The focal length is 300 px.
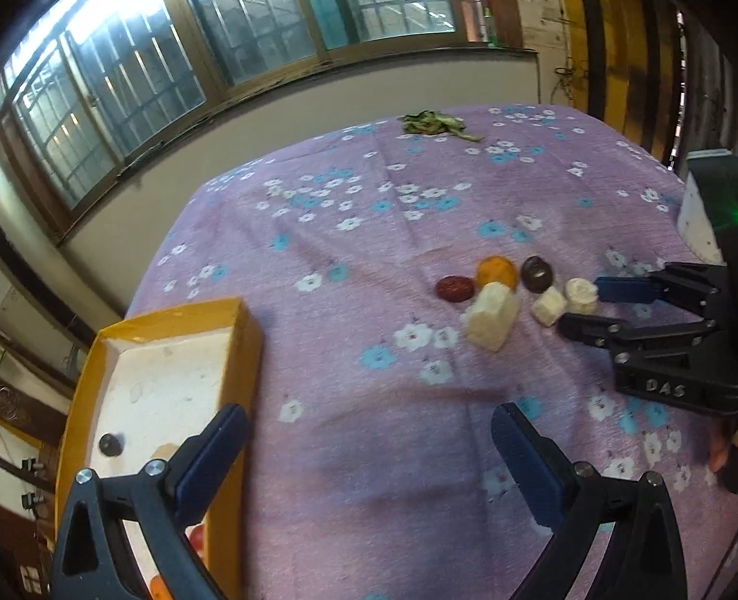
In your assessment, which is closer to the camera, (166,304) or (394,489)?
(394,489)

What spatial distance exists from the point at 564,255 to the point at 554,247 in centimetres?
1.2

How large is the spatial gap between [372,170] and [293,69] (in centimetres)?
101.0

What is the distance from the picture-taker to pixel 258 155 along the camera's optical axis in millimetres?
1083

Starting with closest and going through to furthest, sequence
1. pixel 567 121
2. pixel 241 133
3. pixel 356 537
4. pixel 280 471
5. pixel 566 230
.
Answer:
pixel 356 537, pixel 280 471, pixel 566 230, pixel 567 121, pixel 241 133

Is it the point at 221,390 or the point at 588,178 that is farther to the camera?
the point at 588,178

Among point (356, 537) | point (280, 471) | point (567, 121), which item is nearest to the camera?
point (356, 537)

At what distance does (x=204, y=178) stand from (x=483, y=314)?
1351 mm

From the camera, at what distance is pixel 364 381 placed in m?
0.19

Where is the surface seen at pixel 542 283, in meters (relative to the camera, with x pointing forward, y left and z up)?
(0.191, -0.128, 0.014)

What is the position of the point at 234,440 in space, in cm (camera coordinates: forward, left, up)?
(8.7, 4.7, -4.8)

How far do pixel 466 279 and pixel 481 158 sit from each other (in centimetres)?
24.4

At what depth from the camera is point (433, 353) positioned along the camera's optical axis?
19.0 cm

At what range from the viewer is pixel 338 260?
0.873 feet

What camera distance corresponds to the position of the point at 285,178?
428 millimetres

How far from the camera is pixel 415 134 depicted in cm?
44.8

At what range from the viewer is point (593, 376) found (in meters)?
0.15

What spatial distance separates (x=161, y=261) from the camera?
0.38m

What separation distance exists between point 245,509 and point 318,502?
55 mm

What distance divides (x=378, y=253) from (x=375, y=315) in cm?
6.8

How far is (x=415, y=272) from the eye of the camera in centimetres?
23.8

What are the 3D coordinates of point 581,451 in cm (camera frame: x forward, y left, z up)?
(12.4, -12.6, -8.6)

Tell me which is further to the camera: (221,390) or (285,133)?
(285,133)
